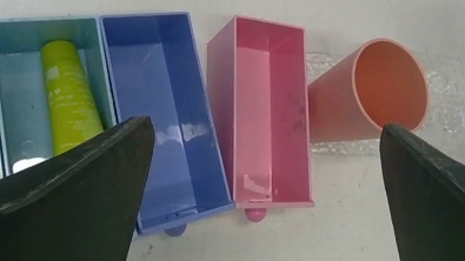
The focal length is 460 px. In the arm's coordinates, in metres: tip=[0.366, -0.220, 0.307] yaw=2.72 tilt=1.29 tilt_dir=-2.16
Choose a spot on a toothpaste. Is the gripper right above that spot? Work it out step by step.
Toothpaste: pixel (68, 96)
Where the gripper would land: (102, 203)
Offset right in the picture ≈ -0.044 m
Offset up in the picture ≈ 0.069 m
Picture right, in the arm's axes = (cos(yaw), sin(yaw)) = (cos(2.72), sin(2.72)) = (-0.912, 0.409)
Picture up, in the arm's axes = (-sin(yaw), cos(yaw)) = (-0.409, -0.912)
Move = offset right × picture right + offset up × picture up = -0.044 × (-0.912, 0.409) + 0.069 × (-0.409, -0.912) = (0.012, -0.081) m
Target = tip + move = (0.366, -0.220) + (0.012, -0.081) = (0.378, -0.301) m
Length of the move = √(0.012² + (-0.081)²) = 0.082 m
Lined up (within 0.02 m)? 0.082 ≥ 0.02, so no
